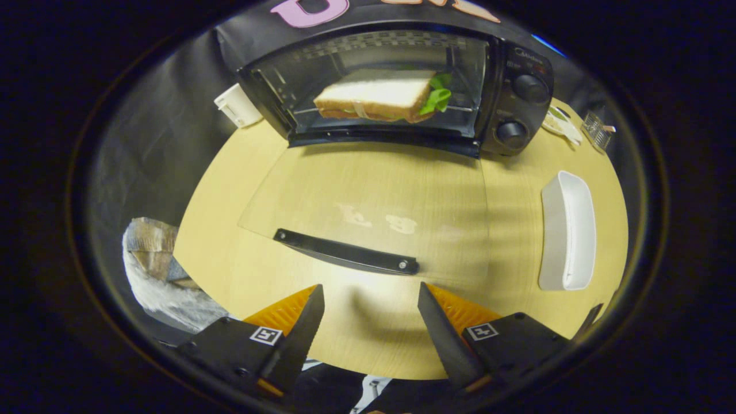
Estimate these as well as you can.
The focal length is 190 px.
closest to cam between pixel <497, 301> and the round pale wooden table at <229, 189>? Pixel <497, 301>
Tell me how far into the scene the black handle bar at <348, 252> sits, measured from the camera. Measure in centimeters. 17.7 centimeters
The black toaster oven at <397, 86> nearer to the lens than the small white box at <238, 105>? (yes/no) Yes
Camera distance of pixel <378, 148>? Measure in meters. 0.237 meters
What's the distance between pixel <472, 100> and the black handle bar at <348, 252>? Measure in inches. 9.0 inches
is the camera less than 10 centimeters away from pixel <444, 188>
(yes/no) No
